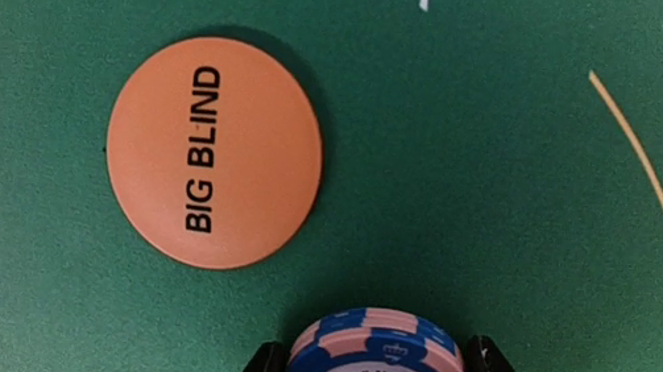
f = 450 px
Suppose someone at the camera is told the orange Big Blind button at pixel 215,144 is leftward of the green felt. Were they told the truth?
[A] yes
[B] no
[A] yes
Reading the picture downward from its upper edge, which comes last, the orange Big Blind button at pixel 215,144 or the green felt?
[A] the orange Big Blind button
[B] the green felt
[B] the green felt
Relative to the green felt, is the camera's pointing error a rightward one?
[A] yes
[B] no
[B] no
